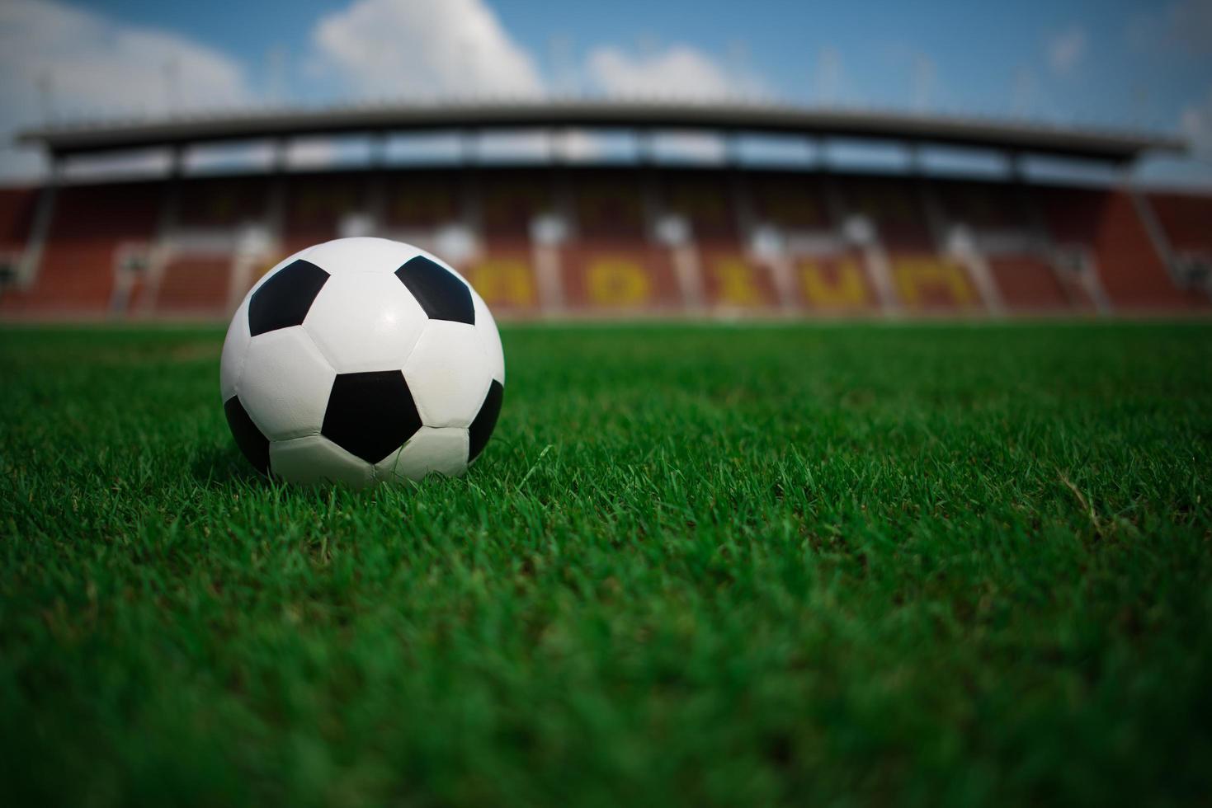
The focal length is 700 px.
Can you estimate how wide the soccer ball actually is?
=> 22.0 cm
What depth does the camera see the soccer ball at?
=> 53.9 cm
